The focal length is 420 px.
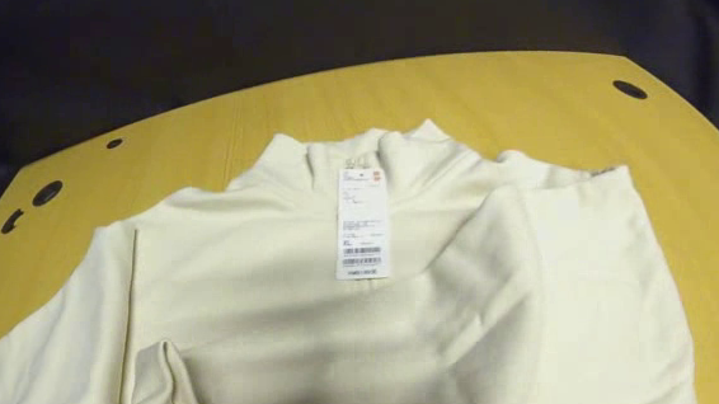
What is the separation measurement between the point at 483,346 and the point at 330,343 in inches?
3.62

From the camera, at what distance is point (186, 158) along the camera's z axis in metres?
0.45

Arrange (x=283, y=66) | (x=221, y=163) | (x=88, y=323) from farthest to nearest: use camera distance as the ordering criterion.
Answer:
1. (x=283, y=66)
2. (x=221, y=163)
3. (x=88, y=323)

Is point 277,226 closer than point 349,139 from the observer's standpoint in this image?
Yes

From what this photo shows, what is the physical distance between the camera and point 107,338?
0.23 meters

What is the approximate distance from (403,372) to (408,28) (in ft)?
1.57

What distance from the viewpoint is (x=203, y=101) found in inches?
21.48

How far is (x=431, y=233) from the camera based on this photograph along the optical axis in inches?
11.84

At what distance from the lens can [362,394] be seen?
203 mm

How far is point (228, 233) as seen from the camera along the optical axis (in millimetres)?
316

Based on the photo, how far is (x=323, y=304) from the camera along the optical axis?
256 millimetres

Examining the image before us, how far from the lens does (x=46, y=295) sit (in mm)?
307

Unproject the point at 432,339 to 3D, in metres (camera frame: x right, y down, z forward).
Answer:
(0.049, 0.088, 0.231)

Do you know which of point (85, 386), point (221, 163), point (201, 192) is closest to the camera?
point (85, 386)

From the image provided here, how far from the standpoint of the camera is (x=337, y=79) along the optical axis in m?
0.52

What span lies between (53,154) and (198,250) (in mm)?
456

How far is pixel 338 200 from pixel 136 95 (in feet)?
1.13

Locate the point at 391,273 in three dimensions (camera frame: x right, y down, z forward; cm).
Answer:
(2.3, 5.3, 27.5)

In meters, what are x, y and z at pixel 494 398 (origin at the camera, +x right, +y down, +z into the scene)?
(0.084, 0.109, 0.191)

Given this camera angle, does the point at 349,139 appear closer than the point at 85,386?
No

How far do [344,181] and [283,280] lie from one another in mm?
121

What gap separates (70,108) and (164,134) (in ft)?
0.47

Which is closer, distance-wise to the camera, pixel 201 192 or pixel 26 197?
pixel 201 192
